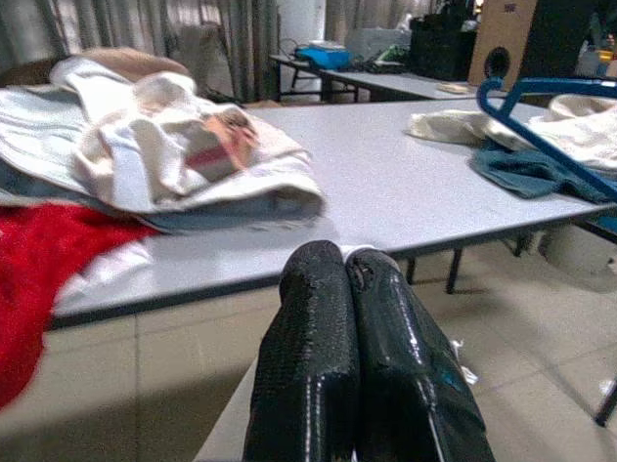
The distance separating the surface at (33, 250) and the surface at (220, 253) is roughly 13.1 cm.
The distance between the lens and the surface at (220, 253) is 33.0 cm.
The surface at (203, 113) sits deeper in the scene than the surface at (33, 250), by 12.5 cm.
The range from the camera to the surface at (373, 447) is 6.1 cm.
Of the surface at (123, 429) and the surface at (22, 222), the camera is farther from the surface at (123, 429).
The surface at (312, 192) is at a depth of 38.7 cm.
